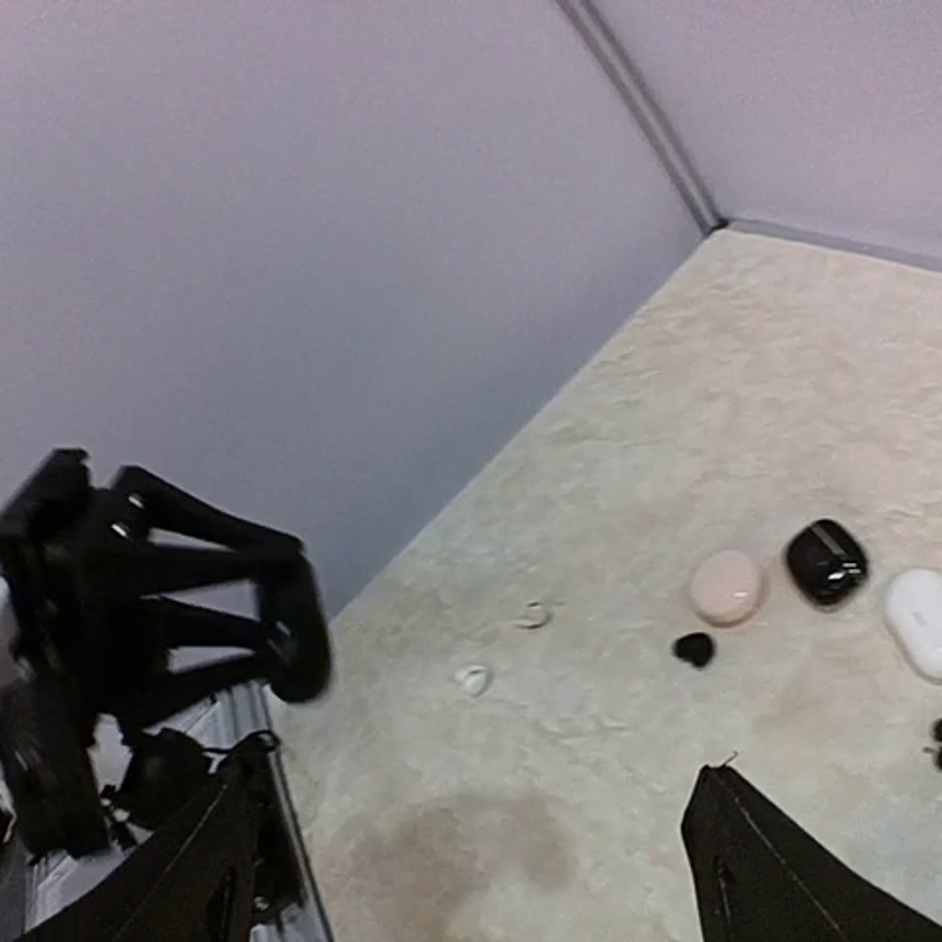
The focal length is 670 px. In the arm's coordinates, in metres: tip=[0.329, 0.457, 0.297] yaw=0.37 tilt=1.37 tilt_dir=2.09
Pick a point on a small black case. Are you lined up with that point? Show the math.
Small black case: pixel (825, 560)
Spot straight below the gripper: (825, 936)
Gap right in the picture ≈ 0.068 m
Gap up in the picture ≈ 0.198 m
Picture right, in the arm's axes = (cos(yaw), sin(yaw)) = (cos(0.37), sin(0.37)) = (0.932, 0.362)
Picture up, in the arm's axes = (-sin(yaw), cos(yaw)) = (-0.362, 0.932)
Move = gap right × picture right + gap up × picture up = 0.068 × (0.932, 0.362) + 0.198 × (-0.362, 0.932) = (-0.008, 0.209) m
New position = tip + move = (0.329, 0.457) + (-0.008, 0.209) = (0.321, 0.666) m
Distance to move = √((-0.008)² + 0.209²) = 0.209 m
Lined up (within 0.02 m)? 0.209 ≥ 0.02, so no
